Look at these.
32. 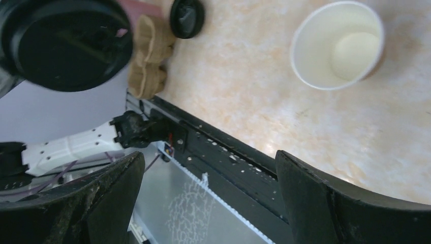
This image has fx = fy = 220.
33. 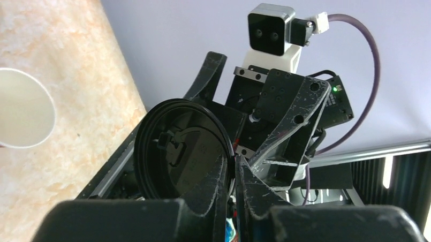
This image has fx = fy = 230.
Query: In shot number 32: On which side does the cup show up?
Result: right
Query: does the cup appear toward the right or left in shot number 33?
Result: left
